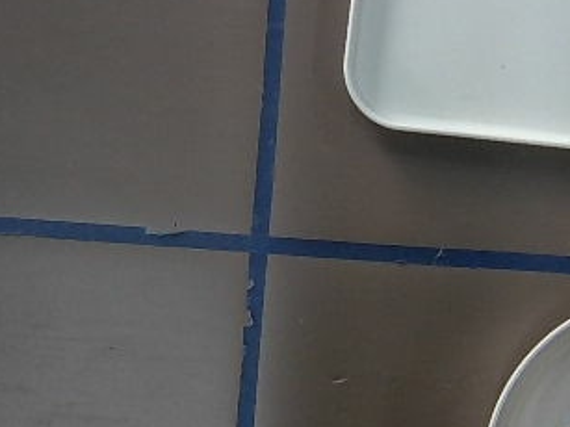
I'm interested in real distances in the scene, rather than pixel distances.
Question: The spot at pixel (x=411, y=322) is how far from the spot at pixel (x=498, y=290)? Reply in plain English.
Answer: It's about 5.2 cm.

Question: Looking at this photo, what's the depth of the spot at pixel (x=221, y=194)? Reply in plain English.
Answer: I'd estimate 48.2 cm.

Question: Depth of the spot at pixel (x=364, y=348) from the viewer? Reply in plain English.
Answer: 48.2 cm or so.

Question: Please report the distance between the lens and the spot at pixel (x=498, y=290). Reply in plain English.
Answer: That's 48.2 cm.

